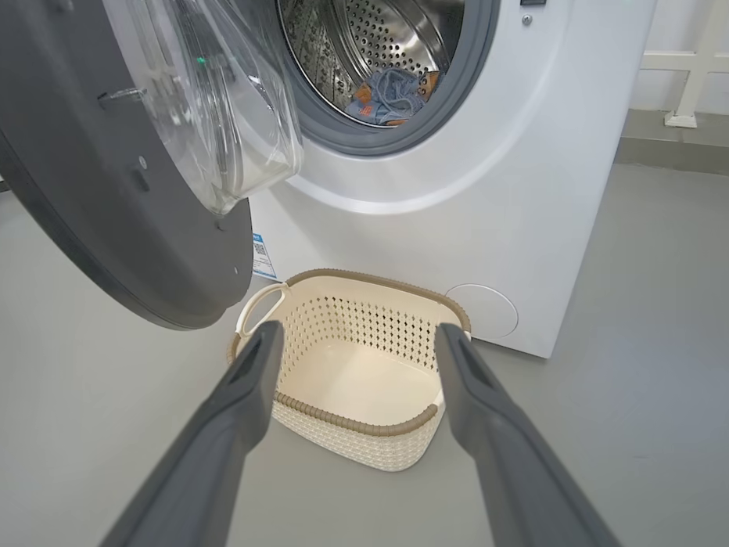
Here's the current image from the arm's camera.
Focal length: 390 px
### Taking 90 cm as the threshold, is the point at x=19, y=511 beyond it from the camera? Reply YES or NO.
NO

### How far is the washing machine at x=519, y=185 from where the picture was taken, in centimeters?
About 40.8 cm from the camera.

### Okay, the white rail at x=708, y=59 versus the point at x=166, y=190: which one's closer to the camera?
Going with the point at x=166, y=190.

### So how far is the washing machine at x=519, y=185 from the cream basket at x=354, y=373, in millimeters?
Around 345 mm, point to point.

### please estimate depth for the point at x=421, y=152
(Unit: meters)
Looks like 0.458 m.

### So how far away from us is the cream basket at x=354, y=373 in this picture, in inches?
I'd estimate 22.8 in.

